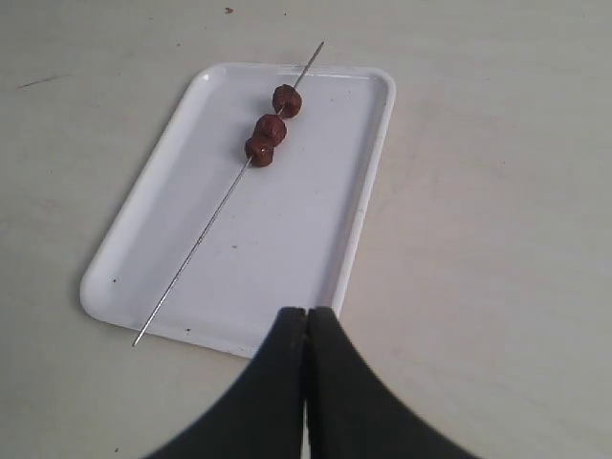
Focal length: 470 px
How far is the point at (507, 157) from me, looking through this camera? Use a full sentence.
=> Seen from the camera, the point at (507, 157) lies at a depth of 13.4 inches.
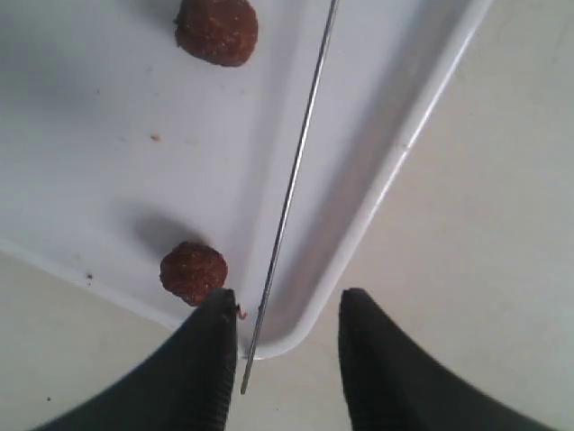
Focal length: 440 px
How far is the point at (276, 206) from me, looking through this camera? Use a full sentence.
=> Seen from the camera, the point at (276, 206) lies at a depth of 7.1 inches.
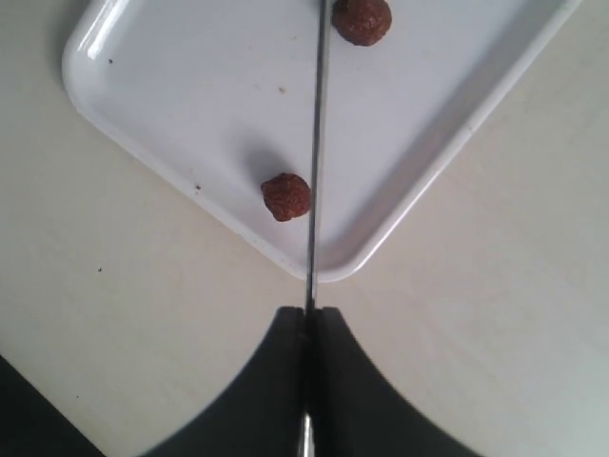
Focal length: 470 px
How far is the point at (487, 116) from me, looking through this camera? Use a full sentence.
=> Seen from the camera, the point at (487, 116) lies at a depth of 9.3 inches.
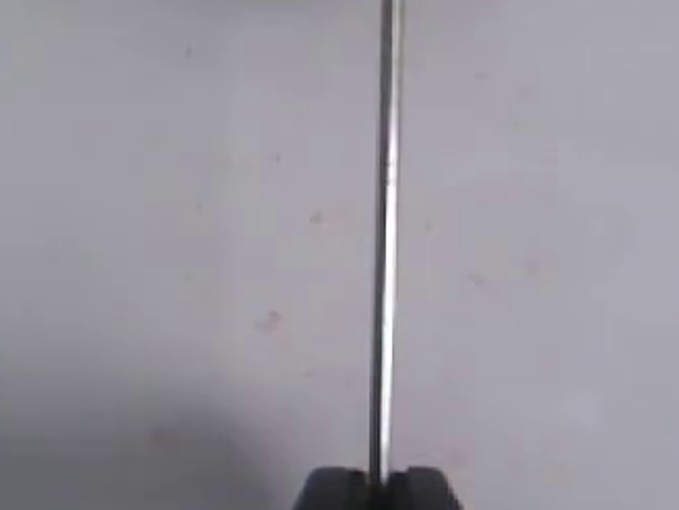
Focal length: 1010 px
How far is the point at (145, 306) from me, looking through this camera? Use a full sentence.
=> Seen from the camera, the point at (145, 306) lies at a depth of 5.7 inches.
